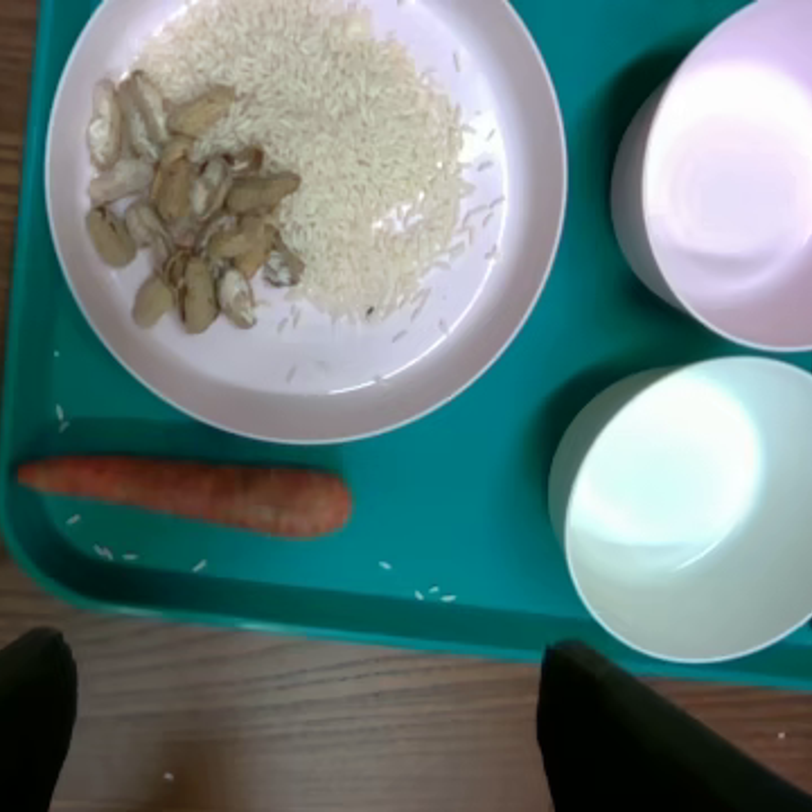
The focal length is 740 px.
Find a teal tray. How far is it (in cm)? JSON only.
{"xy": [488, 519], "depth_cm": 31.3}
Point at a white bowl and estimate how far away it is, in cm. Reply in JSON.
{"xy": [711, 508], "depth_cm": 31.8}
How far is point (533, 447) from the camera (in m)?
0.308
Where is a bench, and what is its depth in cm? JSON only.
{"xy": [330, 680], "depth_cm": 32.6}
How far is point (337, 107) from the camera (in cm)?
26.3
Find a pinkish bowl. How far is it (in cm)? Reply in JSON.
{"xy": [792, 168], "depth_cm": 28.7}
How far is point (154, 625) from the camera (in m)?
0.313
